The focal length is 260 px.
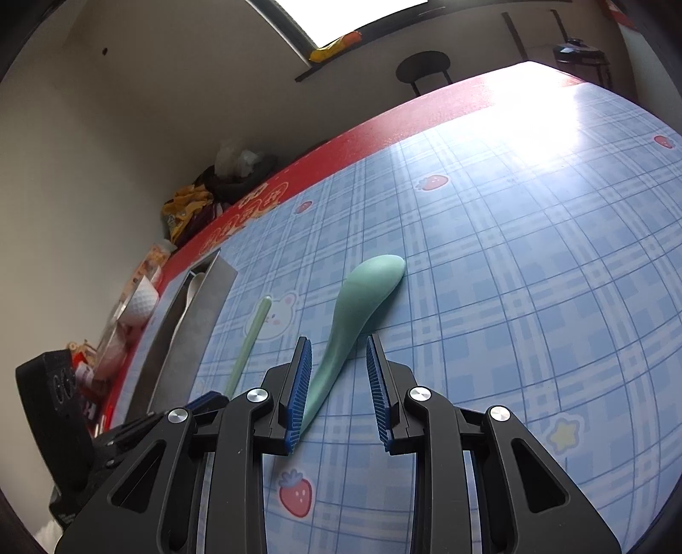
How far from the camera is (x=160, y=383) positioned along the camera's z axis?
200 millimetres

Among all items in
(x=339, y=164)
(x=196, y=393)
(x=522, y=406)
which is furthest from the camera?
(x=339, y=164)

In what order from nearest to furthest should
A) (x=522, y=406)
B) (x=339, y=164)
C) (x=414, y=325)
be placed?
(x=522, y=406) < (x=414, y=325) < (x=339, y=164)

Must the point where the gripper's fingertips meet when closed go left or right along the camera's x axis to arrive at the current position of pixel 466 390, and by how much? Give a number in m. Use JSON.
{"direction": "right", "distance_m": 0.057}

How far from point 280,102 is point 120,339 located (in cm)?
115.3

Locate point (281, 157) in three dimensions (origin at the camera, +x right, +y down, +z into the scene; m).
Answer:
(-0.282, -0.639, 1.216)

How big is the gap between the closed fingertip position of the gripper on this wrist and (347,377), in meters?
0.023

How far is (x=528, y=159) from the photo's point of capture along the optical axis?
6.10 inches

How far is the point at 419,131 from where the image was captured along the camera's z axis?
0.292 meters

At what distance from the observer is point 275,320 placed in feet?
0.713

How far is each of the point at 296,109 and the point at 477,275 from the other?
48.60 inches

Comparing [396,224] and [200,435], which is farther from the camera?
[396,224]

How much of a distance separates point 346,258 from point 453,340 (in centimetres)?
11.5

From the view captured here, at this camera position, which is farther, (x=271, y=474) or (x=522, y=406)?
(x=271, y=474)

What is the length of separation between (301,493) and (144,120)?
5.576 feet

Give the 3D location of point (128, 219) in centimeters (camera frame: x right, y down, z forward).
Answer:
(-91.6, -28.0, 86.9)

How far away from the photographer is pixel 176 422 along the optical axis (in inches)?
2.38

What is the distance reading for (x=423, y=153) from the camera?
0.250 m

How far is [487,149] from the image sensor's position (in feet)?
0.631

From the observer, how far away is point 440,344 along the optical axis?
0.123 meters

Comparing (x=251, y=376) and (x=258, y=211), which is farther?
(x=258, y=211)

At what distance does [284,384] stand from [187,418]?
0.036 m

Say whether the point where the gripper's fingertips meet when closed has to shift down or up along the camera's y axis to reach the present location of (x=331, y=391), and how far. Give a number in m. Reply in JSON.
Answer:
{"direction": "down", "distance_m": 0.026}

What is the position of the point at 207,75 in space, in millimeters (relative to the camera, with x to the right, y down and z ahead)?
(-637, -1027, 881)

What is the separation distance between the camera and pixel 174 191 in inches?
43.89

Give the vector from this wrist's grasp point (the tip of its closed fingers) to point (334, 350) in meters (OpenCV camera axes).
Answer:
(-0.002, 0.003, 0.021)

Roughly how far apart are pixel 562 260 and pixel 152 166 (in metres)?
1.515
